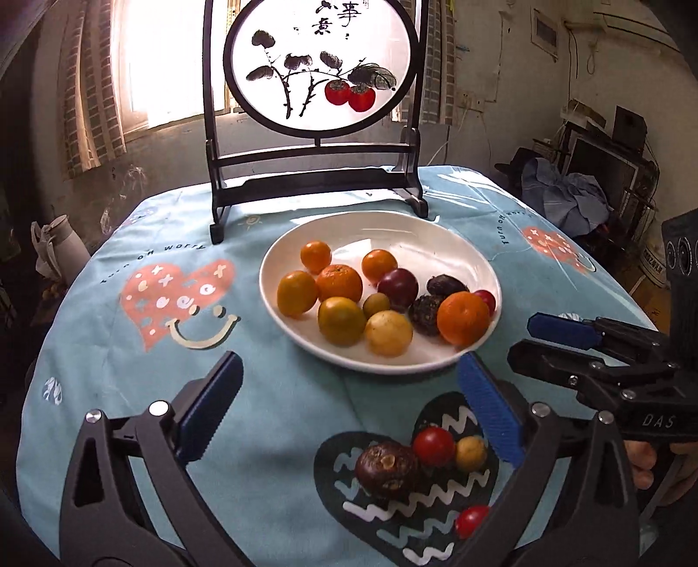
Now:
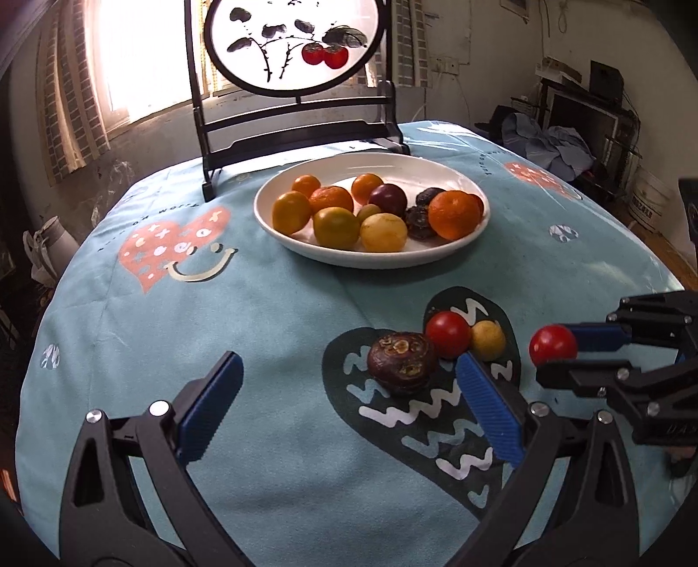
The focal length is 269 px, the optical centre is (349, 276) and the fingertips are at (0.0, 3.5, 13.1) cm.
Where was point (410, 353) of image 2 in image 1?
[394, 469]
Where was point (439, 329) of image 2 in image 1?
[426, 444]
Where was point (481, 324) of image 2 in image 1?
[467, 442]
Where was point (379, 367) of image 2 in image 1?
[366, 473]
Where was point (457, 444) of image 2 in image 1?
[424, 538]
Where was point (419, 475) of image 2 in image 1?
[387, 560]
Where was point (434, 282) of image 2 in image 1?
[431, 386]
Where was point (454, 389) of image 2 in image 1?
[431, 492]
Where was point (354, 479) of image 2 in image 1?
[333, 557]
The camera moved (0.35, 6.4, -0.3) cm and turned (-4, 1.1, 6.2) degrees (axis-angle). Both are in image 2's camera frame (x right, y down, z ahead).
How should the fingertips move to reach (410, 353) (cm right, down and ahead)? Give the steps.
Match in image 1: (394, 469)
Lens distortion: too large to triangulate
Estimated depth ≈ 14.7 cm
Right of the camera ≈ 3.5 cm
Down from the camera ≈ 4.4 cm
Offset = (right, down, depth) − fingertips = (3.5, 4.4, 14.7) − (0.0, 3.5, 13.1) = (3.5, 0.9, 1.6) cm
If I closed now, would that point be between the fingertips? maybe
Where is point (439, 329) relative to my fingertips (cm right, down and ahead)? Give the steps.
Match in image 1: (426, 444)
Lens distortion: too large to triangulate
Estimated depth ≈ 15.8 cm
Right of the camera ≈ 5.6 cm
Down from the camera ≈ 3.3 cm
Offset = (right, down, depth) − fingertips = (5.6, 3.3, 15.8) − (0.0, 3.5, 13.1) = (5.6, -0.2, 2.7) cm
If I closed now, would that point be between the fingertips? no
